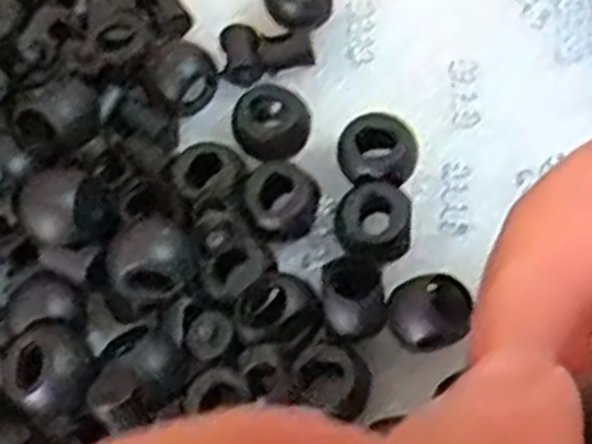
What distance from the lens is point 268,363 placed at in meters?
0.194

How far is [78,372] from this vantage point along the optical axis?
0.202 meters

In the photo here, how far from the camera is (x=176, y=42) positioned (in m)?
0.235

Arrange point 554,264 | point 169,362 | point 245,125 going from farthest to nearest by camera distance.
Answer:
point 245,125 > point 169,362 > point 554,264

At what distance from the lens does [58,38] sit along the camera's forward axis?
0.232 meters

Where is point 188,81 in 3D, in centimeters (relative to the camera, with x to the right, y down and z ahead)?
(-2.5, -3.3, 23.1)

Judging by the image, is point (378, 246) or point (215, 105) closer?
point (378, 246)

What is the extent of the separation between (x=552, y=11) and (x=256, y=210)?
0.085 meters

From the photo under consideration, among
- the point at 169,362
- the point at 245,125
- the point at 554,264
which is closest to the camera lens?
the point at 554,264

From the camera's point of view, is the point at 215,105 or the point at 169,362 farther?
the point at 215,105

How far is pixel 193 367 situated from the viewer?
200mm

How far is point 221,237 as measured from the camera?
0.204m

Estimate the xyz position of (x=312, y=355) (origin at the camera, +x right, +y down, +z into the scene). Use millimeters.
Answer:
(3, 27, 199)

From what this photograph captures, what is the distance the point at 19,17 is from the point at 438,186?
10.7cm

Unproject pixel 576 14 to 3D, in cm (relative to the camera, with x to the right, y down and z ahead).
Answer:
(6.6, -4.9, 22.8)

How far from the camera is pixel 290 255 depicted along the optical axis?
21.6 cm

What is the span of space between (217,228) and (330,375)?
38 millimetres

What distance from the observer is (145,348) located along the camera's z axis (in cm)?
20.3

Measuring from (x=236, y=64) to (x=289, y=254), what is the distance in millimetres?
50

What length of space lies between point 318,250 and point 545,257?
0.347 ft

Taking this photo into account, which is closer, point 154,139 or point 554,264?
point 554,264

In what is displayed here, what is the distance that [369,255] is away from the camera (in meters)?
0.208
